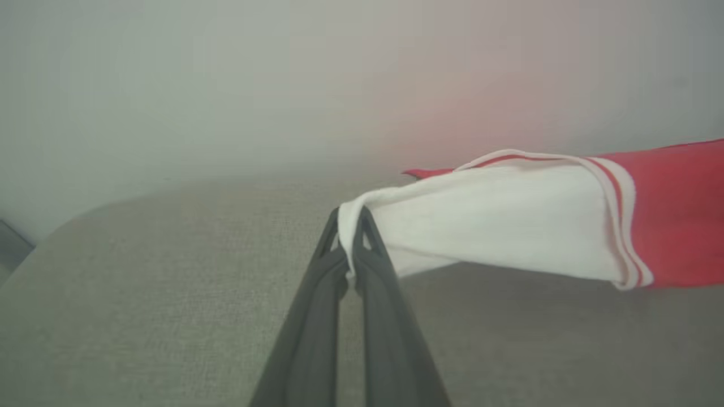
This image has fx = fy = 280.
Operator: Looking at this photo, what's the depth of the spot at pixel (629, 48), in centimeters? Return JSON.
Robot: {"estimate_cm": 36.3}
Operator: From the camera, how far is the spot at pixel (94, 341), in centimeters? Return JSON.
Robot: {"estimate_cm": 19.1}
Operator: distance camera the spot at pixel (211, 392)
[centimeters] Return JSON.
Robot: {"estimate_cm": 16.7}
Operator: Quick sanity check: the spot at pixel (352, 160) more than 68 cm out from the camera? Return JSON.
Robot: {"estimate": false}
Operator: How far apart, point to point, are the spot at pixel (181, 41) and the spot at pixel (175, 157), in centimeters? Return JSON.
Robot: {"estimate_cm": 18.9}
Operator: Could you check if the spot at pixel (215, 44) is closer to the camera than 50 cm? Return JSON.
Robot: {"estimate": true}
